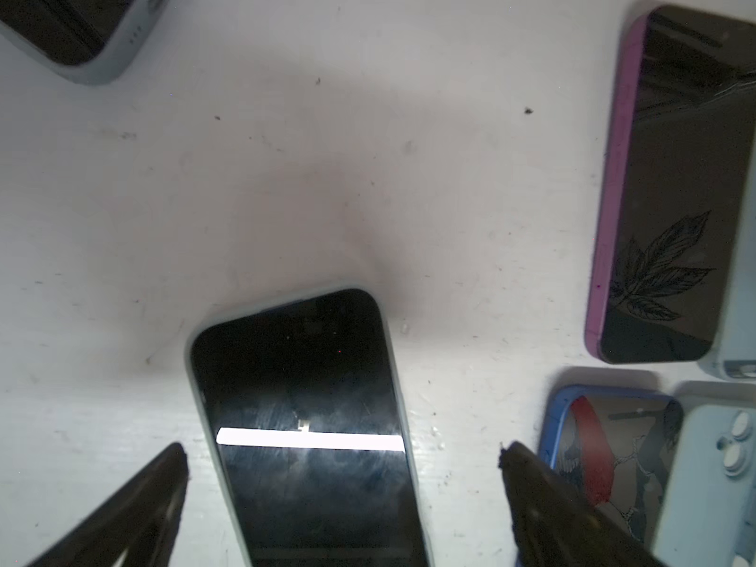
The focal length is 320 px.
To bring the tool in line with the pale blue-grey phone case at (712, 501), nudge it right.
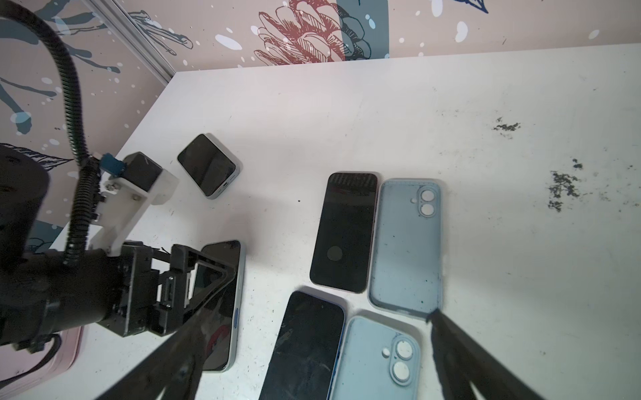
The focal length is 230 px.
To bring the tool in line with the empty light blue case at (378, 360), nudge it right.
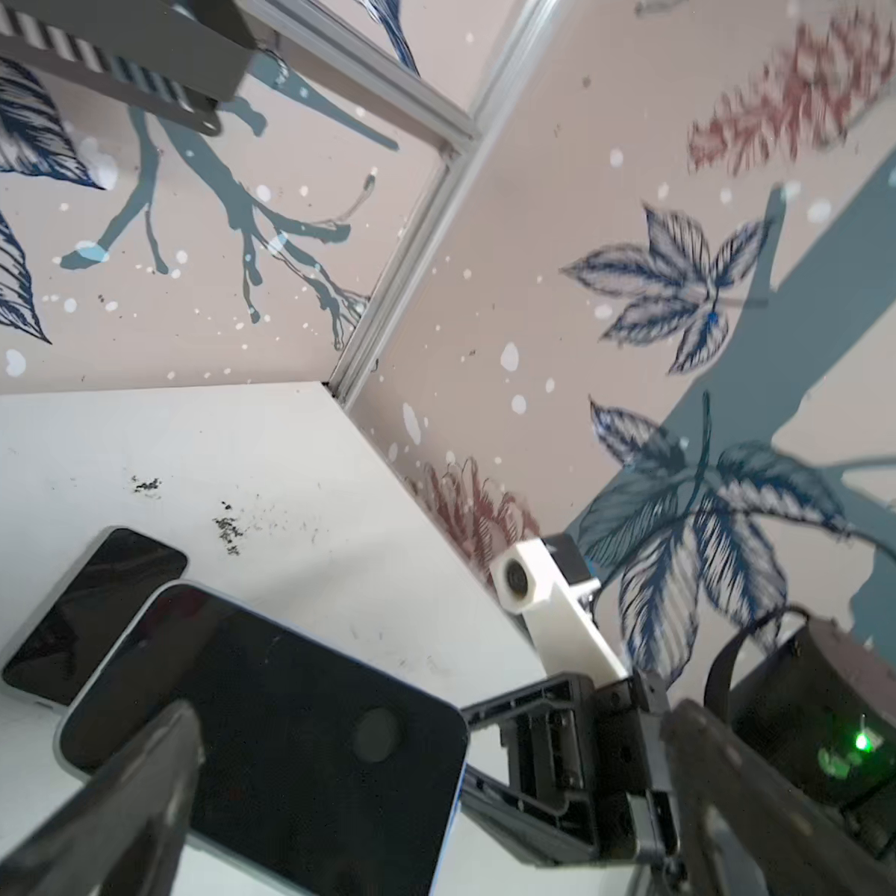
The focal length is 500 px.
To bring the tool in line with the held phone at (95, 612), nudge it left.
